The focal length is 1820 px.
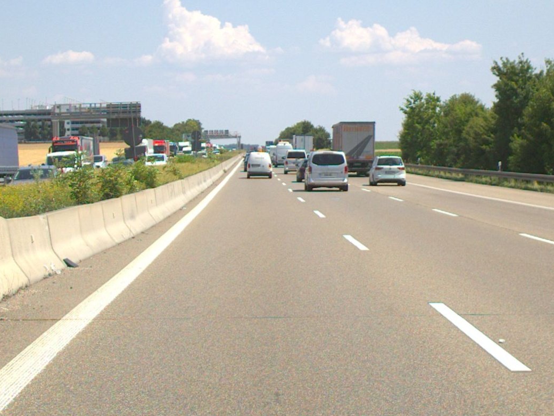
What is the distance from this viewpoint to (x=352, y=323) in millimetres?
17261

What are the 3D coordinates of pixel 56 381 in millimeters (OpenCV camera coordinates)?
(-1527, 1185, 12601)

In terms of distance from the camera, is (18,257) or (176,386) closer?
(176,386)

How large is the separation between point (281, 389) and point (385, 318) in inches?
213

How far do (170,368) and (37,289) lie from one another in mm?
7747

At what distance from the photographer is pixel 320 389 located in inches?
485

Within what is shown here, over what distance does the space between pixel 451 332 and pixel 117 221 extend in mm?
16105

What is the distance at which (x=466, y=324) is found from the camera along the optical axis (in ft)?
56.0

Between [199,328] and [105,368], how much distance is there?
10.5ft

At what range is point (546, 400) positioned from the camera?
1176cm

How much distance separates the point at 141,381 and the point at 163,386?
35 centimetres

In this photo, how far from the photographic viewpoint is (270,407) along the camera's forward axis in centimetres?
1140

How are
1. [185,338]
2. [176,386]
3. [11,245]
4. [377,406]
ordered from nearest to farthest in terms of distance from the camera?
[377,406] < [176,386] < [185,338] < [11,245]

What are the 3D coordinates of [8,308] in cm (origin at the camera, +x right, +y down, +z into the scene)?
(-252, 93, 1714)

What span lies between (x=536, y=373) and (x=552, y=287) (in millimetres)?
8741

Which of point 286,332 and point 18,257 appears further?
point 18,257

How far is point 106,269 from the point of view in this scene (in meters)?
25.1

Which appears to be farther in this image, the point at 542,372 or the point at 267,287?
the point at 267,287

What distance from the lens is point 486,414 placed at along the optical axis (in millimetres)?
11120

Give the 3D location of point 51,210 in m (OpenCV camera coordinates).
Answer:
(-3.37, 0.04, 27.21)

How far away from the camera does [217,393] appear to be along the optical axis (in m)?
12.1

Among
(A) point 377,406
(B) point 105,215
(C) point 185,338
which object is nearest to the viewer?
(A) point 377,406

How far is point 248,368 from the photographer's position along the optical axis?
13.6m
